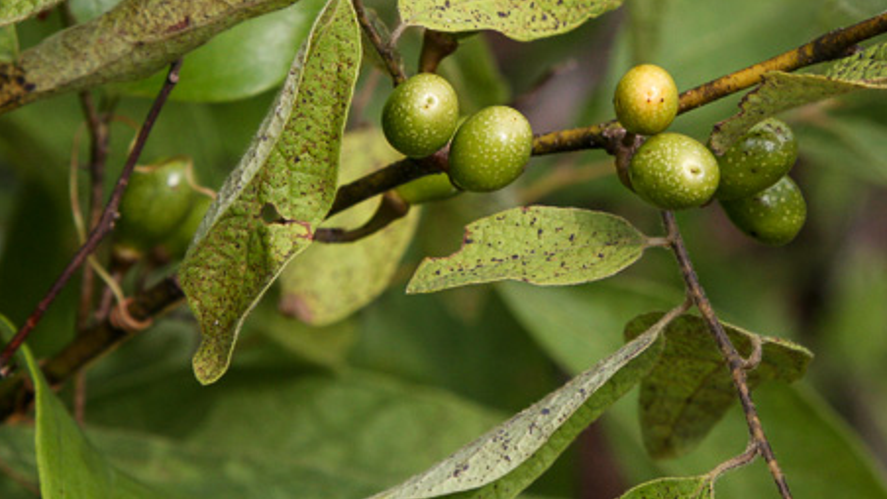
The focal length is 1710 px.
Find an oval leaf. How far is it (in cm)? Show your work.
Location: (275, 189)
Endpoints: (197, 374), (350, 4)
Size in the image = sqrt((350 - 197)**2 + (374 - 4)**2) = 400 px
Real size ~ 3.7 cm
Depth = focal length * real size / size in the image = 1710 * 3.7 / 400 = 15.8 cm
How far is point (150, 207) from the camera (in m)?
0.199
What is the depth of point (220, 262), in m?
0.160
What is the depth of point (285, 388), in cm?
25.0
